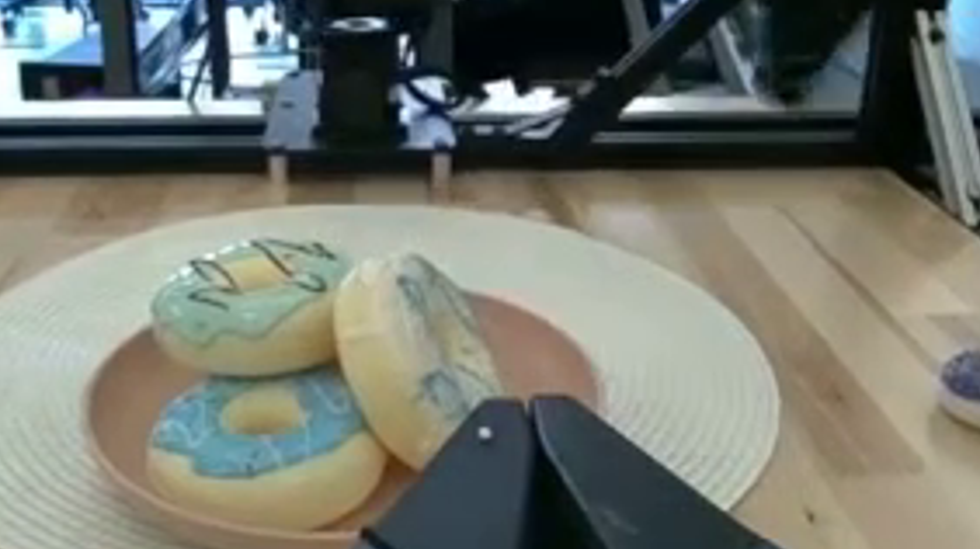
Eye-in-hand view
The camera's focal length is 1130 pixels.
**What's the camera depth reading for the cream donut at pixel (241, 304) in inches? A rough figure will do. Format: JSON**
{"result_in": 16}

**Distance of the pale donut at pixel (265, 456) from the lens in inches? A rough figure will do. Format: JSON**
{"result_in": 14}

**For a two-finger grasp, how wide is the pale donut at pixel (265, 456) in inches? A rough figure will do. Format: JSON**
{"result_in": 3}

